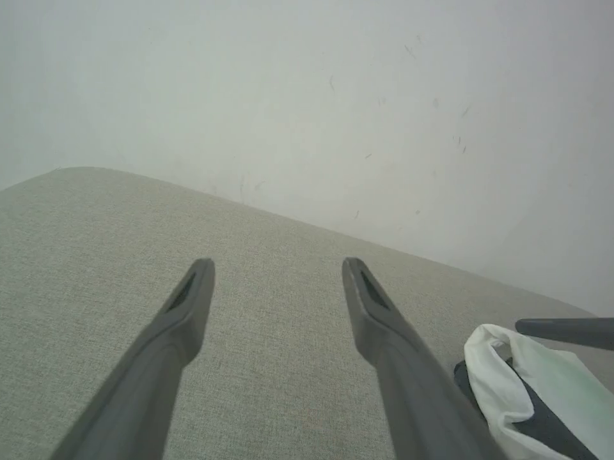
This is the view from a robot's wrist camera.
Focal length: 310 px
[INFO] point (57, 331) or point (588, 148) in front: point (57, 331)
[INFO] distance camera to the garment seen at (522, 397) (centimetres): 24.2
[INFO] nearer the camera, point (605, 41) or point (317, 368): point (317, 368)
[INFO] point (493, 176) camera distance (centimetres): 66.8
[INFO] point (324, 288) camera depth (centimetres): 35.9
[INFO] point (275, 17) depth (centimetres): 53.6
